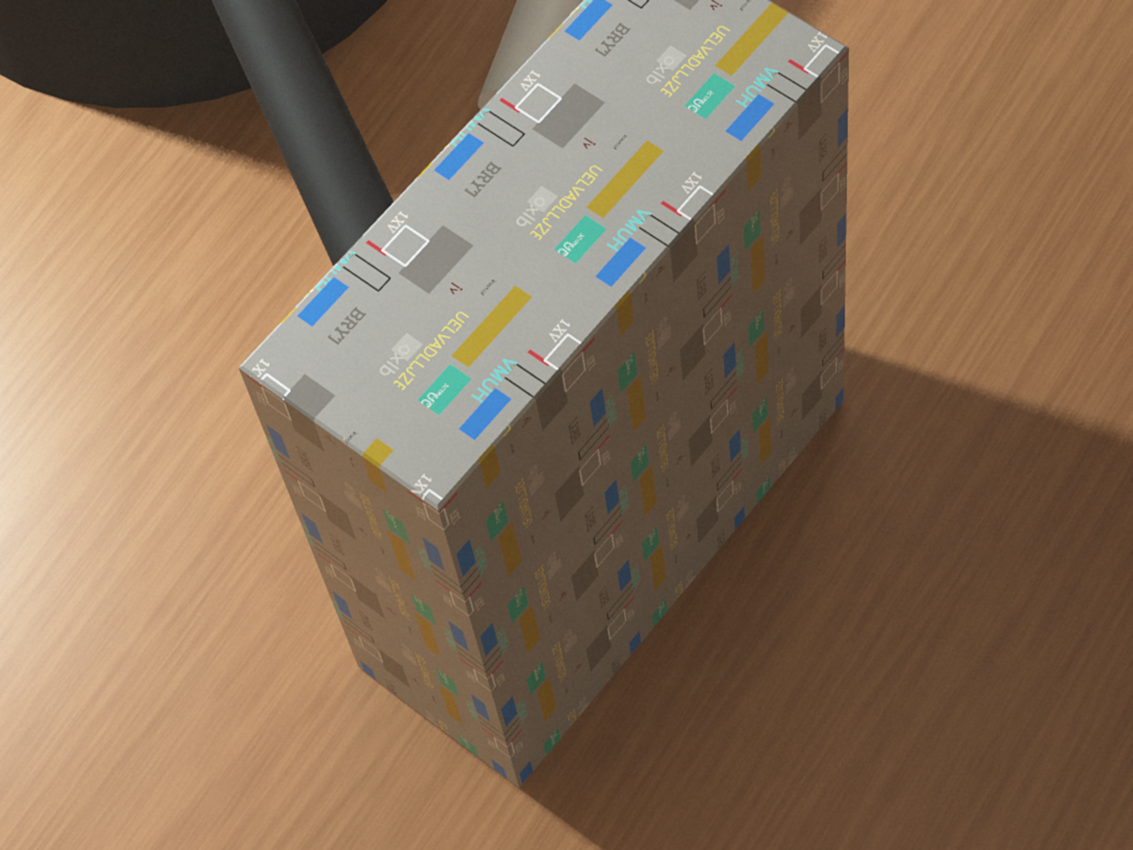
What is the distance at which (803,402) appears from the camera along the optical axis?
0.80 meters

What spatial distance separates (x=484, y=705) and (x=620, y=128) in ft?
0.55

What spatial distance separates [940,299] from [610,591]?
16.5cm

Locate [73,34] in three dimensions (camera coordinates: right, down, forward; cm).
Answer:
(-15.8, -12.5, 86.8)

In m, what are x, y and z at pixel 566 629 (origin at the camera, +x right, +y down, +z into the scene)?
(0.000, 0.056, 0.738)

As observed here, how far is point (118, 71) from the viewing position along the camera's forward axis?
0.89 meters

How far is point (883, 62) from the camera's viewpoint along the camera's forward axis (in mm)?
888

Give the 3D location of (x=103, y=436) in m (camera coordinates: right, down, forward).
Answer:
(-0.145, 0.004, 0.849)

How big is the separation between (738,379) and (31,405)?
9.67 inches

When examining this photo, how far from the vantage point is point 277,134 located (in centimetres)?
74.1

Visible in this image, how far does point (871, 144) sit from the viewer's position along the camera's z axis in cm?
87.4

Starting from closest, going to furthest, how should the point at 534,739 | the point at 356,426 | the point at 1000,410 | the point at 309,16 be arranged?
the point at 356,426
the point at 534,739
the point at 1000,410
the point at 309,16

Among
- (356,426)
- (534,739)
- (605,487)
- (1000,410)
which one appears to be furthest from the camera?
(1000,410)

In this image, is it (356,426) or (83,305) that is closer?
(356,426)

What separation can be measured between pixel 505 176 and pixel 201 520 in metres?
0.22

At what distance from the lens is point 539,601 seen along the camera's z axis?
70.8 centimetres

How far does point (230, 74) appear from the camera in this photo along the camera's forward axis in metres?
0.89

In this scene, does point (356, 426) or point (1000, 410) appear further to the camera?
point (1000, 410)

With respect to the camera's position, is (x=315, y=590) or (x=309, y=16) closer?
(x=315, y=590)

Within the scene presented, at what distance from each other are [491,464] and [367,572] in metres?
0.09

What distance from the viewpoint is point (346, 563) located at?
0.71m

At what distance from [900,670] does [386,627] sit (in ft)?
0.51

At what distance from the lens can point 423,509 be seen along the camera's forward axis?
2.052ft
